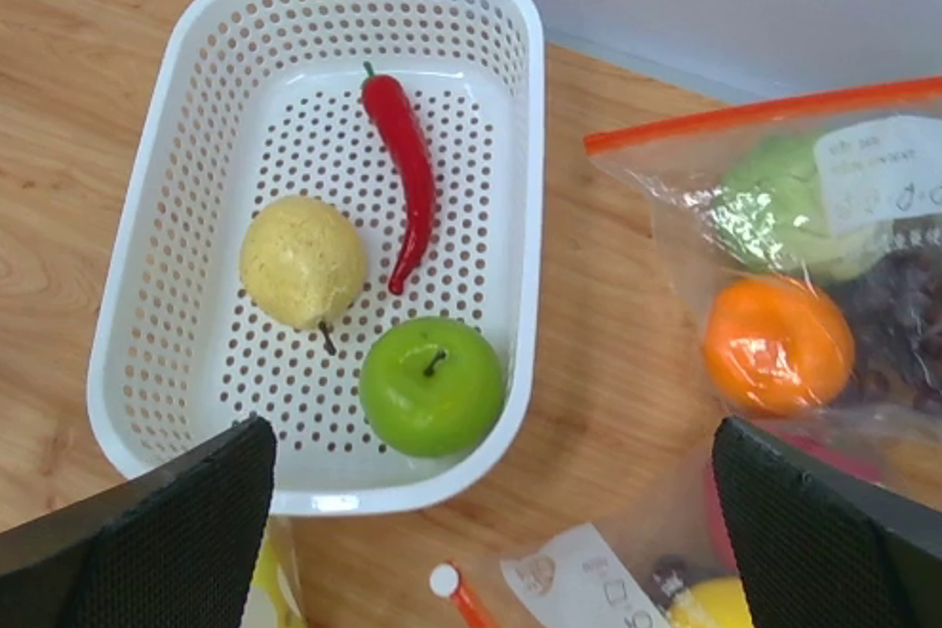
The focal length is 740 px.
> Looking at this photo directly, which side of the picture is the orange at column 777, row 339 on, right or left?
right
> If the arm on the image's right takes whichever of the two is further right, which does it take, the orange at column 777, row 339 or the yellowish round fruit at column 303, row 265?
the orange
> Which of the image's two halves, left or right, should you print if you want the yellowish round fruit at column 303, row 265 in the print?
left
